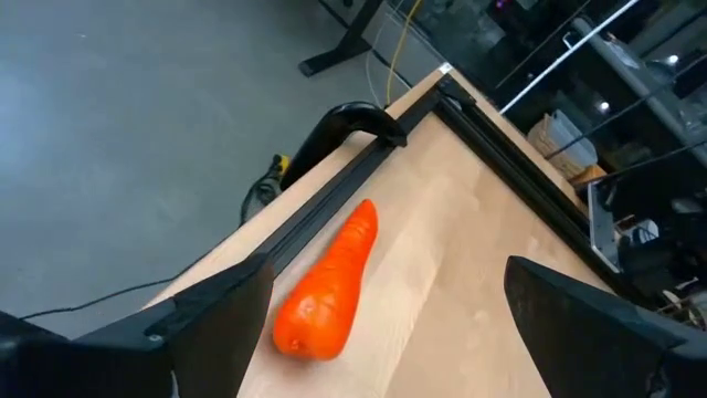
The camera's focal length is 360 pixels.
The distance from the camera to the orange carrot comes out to 7.8 inches.
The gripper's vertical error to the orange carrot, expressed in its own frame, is 2.3 inches down.
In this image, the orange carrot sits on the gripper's left.
